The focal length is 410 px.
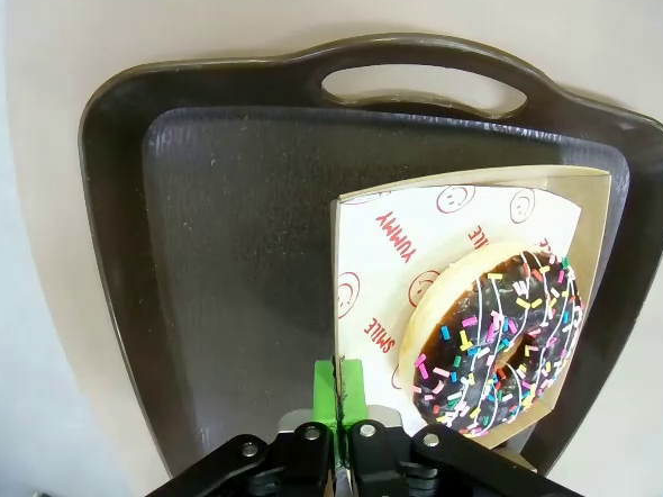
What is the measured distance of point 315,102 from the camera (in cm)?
16.1

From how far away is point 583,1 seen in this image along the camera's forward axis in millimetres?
140

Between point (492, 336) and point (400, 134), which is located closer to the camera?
point (492, 336)

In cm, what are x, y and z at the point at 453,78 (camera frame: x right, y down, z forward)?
(5.0, -7.1, 15.5)

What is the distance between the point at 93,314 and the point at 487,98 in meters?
0.243

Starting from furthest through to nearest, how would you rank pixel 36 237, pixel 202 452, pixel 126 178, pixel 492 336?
pixel 202 452
pixel 36 237
pixel 126 178
pixel 492 336

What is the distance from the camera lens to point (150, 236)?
19.0 centimetres

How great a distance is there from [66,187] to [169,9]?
10.5 cm

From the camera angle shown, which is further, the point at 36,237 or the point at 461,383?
the point at 36,237

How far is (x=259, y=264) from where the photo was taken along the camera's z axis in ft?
0.646

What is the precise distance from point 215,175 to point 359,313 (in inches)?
3.55

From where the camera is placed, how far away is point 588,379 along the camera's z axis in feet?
0.715

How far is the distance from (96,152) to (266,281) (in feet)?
0.336

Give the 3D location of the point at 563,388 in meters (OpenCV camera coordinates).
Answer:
(0.160, 0.095, 0.237)

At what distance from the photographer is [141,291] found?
0.638 feet

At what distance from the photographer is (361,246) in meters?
0.135

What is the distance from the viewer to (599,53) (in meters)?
0.151

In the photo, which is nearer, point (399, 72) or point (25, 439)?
point (399, 72)

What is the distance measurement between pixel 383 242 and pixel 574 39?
0.137 m

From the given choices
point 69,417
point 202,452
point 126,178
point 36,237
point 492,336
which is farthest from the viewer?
point 69,417

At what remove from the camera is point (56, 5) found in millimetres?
139

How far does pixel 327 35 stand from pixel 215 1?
0.166 ft

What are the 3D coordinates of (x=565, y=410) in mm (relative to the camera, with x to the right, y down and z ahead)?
(164, 113, 236)
